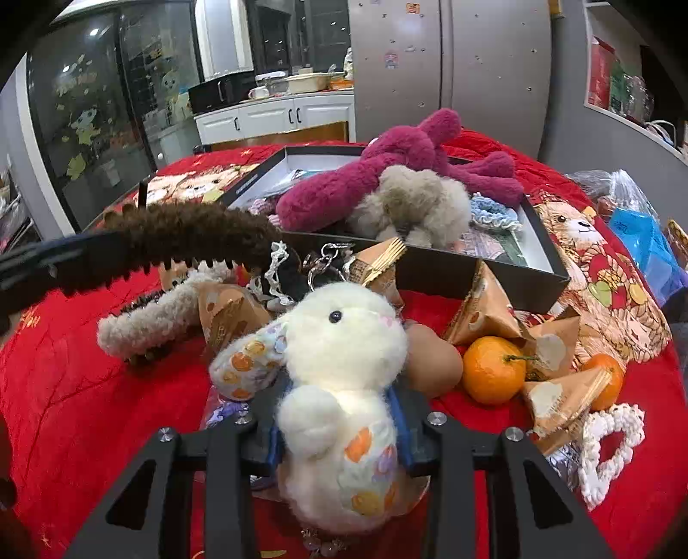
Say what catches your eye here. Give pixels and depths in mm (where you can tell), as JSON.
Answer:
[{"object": "box", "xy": [444, 271], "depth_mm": 162}, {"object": "white plush rabbit", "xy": [340, 388], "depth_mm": 90}, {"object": "keyring", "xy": [320, 261]}]

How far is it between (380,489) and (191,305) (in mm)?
148

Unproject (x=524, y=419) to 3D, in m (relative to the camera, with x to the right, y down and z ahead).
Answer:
(0.107, 0.071, 0.112)

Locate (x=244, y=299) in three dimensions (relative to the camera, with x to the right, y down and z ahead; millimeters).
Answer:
(-46, 1, 122)

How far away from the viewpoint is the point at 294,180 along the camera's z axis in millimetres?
314

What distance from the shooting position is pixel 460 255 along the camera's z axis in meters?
0.150

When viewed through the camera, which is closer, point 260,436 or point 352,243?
point 260,436

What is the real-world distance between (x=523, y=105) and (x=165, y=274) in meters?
1.341

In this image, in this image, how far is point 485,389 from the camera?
0.116 meters

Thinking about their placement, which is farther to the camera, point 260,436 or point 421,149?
point 421,149

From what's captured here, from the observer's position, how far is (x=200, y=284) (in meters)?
0.152

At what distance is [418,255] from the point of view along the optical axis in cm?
16.0

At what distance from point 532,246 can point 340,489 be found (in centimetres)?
23.8

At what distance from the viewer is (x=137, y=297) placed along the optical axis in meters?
0.204

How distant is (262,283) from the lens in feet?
0.433

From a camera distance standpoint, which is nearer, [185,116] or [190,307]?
[190,307]

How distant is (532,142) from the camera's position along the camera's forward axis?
31.64 inches

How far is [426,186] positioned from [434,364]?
0.124m
